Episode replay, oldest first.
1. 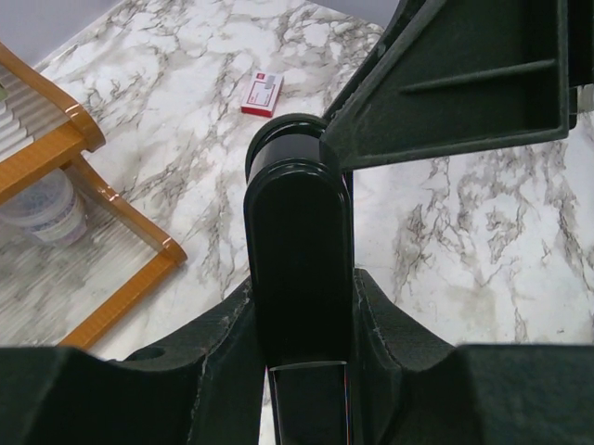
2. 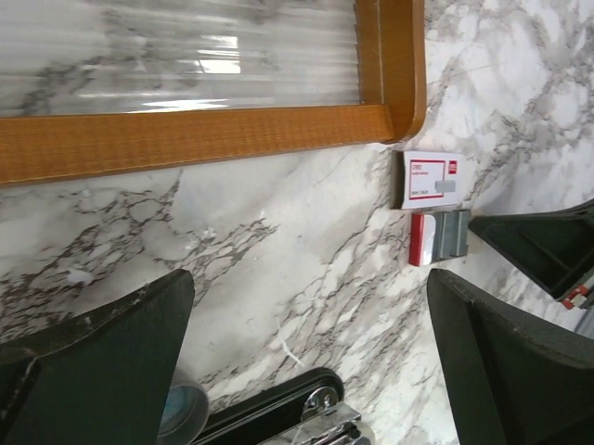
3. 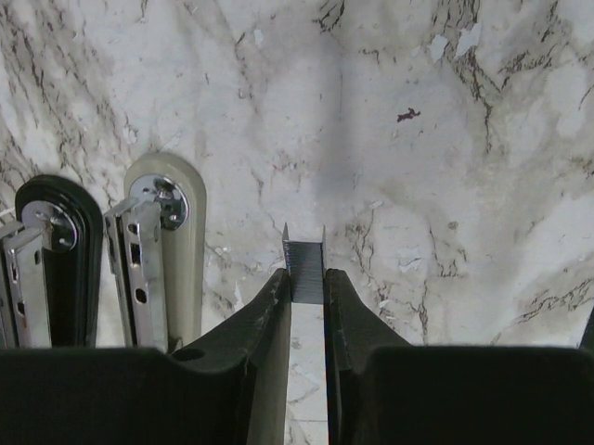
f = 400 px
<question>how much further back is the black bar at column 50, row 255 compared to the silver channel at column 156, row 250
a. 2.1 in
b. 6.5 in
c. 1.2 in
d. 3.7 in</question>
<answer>c. 1.2 in</answer>
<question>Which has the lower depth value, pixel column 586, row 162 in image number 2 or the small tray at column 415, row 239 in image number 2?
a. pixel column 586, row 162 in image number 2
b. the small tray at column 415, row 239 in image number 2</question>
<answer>b. the small tray at column 415, row 239 in image number 2</answer>
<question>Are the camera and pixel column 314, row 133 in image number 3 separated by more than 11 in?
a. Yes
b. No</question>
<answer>b. No</answer>
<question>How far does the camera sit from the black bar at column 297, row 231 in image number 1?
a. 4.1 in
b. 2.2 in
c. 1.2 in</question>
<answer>a. 4.1 in</answer>
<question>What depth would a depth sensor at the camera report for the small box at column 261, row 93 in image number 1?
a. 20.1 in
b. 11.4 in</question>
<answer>a. 20.1 in</answer>
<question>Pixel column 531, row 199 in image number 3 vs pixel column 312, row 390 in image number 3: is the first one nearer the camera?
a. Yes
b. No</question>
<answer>a. Yes</answer>
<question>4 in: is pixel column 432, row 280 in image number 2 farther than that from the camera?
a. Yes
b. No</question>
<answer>a. Yes</answer>
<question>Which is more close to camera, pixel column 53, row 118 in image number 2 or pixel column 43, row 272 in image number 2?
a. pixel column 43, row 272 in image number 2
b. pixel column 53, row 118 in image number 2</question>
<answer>b. pixel column 53, row 118 in image number 2</answer>
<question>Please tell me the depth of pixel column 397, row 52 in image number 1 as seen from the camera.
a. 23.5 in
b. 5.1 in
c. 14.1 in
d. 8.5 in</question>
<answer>b. 5.1 in</answer>
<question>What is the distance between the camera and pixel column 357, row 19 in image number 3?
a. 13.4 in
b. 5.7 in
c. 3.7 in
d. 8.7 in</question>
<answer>b. 5.7 in</answer>
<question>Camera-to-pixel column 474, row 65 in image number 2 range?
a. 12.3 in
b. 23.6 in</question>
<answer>a. 12.3 in</answer>
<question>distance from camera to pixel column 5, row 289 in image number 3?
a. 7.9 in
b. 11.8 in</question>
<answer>a. 7.9 in</answer>
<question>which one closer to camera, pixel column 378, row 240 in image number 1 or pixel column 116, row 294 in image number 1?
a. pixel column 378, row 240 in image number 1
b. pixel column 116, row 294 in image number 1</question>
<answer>b. pixel column 116, row 294 in image number 1</answer>
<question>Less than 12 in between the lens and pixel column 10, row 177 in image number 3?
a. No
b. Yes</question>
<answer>b. Yes</answer>
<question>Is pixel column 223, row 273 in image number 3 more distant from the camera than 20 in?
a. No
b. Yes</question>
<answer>a. No</answer>
